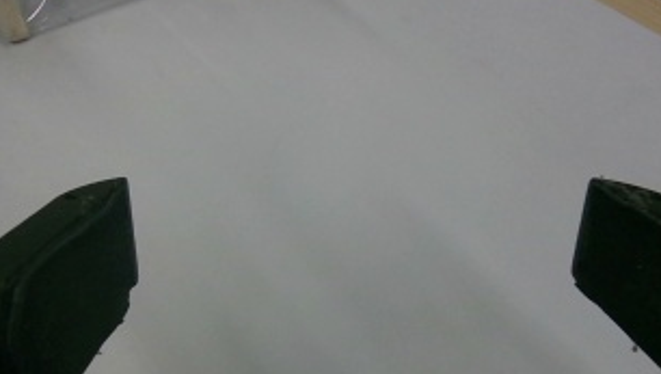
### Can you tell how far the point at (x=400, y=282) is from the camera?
20.3 centimeters

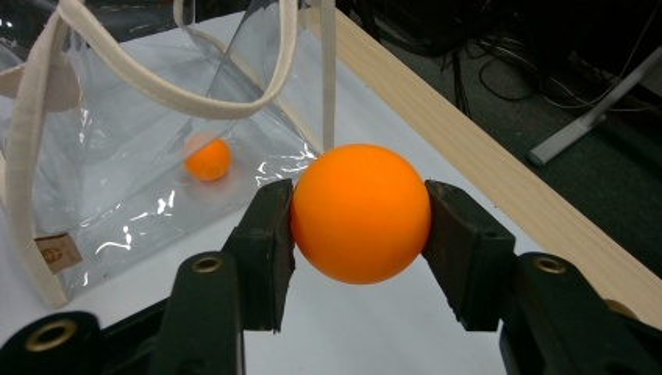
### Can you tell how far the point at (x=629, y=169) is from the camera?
128.3 centimeters

